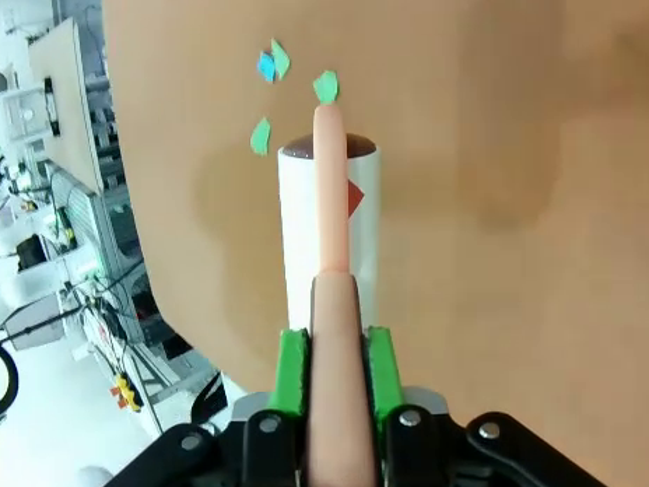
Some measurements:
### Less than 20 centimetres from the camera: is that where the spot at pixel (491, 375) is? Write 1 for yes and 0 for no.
0

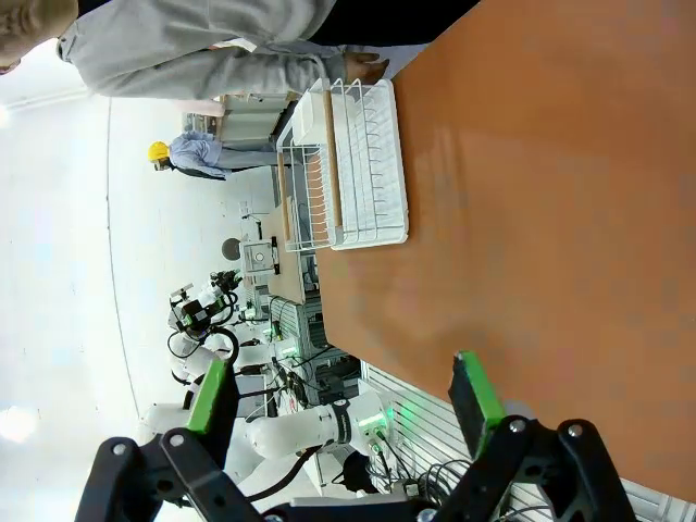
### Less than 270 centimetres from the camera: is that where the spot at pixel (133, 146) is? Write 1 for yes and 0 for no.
0

